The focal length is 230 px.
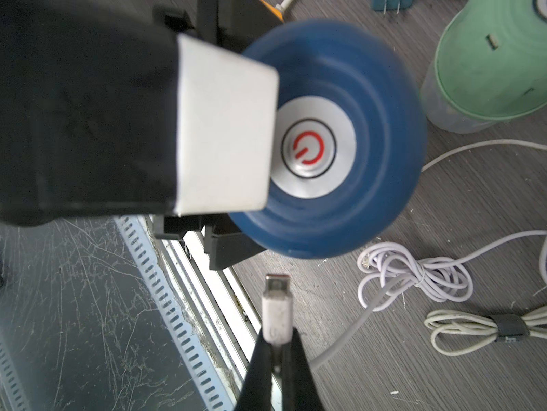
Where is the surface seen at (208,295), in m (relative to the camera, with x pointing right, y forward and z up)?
(-0.089, 0.321, -0.116)

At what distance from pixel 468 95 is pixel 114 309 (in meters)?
0.496

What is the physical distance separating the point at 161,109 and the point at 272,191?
4.4 cm

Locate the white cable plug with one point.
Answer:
(275, 295)

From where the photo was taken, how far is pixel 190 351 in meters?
0.325

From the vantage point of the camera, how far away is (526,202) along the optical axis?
0.677ft

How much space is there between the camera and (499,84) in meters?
0.135

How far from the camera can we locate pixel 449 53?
163 mm

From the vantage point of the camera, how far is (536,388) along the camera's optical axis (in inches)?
7.98

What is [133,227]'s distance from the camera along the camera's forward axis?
361mm

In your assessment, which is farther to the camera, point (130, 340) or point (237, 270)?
point (130, 340)

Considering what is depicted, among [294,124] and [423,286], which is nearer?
[294,124]

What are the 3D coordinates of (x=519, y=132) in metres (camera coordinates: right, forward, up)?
(0.234, 0.208, 0.065)

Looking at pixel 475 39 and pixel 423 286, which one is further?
pixel 423 286

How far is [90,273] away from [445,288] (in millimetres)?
505

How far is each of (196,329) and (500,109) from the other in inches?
15.12

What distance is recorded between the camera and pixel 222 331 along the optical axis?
313mm

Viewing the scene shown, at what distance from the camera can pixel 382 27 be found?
24.8cm
